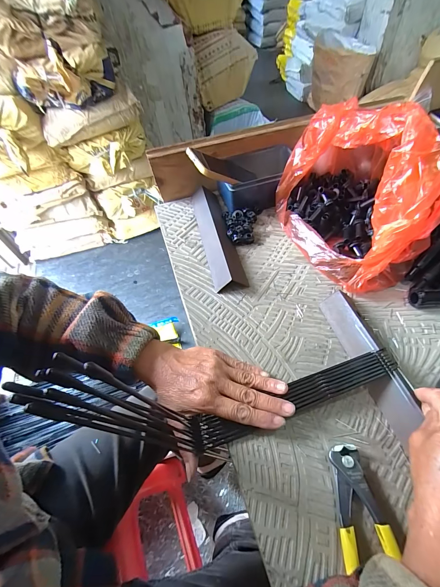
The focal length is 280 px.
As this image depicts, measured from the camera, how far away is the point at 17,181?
1.400 meters

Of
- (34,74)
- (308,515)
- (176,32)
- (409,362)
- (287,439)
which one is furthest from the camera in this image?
(176,32)

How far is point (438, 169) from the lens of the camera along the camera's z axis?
0.321 metres

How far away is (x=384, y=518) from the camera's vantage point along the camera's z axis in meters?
0.235

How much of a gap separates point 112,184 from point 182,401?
1534 millimetres

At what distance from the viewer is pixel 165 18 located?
61.92 inches

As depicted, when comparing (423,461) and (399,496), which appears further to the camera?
(399,496)

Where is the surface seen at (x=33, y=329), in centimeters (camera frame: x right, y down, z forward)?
(-20.7, 3.9, 31.9)

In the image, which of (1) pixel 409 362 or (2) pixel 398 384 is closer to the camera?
(2) pixel 398 384

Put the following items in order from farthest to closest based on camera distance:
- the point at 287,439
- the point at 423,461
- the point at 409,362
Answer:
the point at 409,362, the point at 287,439, the point at 423,461

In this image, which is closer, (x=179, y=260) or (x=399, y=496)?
(x=399, y=496)

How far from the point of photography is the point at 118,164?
1414 mm

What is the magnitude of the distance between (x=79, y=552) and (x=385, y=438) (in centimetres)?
39.5

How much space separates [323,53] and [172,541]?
3.042m

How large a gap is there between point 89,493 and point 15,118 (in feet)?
4.734

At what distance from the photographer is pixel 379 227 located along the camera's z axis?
1.187 feet

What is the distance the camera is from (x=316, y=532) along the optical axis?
23.8 centimetres

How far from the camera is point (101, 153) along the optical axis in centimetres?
141.8

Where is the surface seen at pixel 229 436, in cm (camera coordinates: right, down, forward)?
(1.0, 15.0, 28.8)

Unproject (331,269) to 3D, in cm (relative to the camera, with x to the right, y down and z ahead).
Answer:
(16.2, -3.4, 38.8)

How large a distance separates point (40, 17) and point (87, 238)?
94.3cm

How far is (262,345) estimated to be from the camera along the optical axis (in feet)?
1.140
